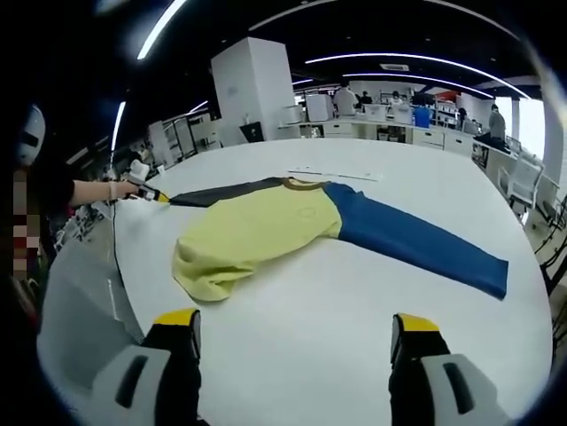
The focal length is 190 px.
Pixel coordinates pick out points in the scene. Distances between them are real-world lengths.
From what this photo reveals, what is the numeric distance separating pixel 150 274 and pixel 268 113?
310.3 cm

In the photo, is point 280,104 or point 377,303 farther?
point 280,104

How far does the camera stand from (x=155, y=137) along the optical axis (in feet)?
13.86

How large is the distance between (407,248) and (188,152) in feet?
20.35

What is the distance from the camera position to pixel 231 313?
209 mm

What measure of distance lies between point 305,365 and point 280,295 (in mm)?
96

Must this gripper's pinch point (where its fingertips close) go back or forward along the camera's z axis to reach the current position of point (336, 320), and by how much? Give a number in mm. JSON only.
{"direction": "forward", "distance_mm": 55}

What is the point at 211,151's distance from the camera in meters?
1.43

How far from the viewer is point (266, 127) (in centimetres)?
272.0

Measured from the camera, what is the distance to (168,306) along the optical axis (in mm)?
224

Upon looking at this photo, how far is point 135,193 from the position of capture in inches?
18.20

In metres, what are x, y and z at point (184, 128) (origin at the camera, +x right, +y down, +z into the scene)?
(-3.413, -3.060, 4.564)

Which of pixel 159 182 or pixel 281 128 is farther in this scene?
pixel 281 128

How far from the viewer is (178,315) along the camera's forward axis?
8.4cm

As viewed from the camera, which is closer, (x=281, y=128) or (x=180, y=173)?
(x=180, y=173)

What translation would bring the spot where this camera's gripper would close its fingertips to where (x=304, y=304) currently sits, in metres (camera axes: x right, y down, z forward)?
(0.002, 0.038, 0.079)

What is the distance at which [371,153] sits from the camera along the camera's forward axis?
0.62 m

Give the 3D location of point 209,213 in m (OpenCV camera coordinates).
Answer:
(-0.205, -0.029, 0.425)

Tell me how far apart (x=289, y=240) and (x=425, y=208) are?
27.8 centimetres

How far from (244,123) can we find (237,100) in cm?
49.6

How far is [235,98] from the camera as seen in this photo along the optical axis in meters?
2.64

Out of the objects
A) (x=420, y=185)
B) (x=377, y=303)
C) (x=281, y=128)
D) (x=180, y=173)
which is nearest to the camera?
(x=377, y=303)

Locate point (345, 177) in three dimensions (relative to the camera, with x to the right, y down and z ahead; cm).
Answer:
(14.3, -13.1, 48.1)

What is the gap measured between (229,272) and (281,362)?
137 mm

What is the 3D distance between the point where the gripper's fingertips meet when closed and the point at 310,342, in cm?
7.7

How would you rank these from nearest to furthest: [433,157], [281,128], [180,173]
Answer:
1. [433,157]
2. [180,173]
3. [281,128]

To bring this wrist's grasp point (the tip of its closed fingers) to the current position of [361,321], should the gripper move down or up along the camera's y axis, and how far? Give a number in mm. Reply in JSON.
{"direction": "down", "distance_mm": 49}
